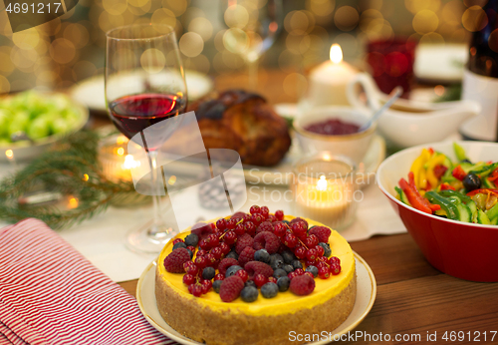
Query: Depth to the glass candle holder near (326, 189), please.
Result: 796 millimeters
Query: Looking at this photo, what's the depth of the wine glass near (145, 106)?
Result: 749 millimeters
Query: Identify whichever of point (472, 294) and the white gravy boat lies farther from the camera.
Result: The white gravy boat
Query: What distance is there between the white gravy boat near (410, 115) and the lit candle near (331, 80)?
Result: 183 millimeters
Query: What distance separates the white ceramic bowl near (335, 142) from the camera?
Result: 883 millimeters
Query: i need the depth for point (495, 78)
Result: 906 millimeters
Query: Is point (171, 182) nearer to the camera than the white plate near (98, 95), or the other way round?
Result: Point (171, 182)
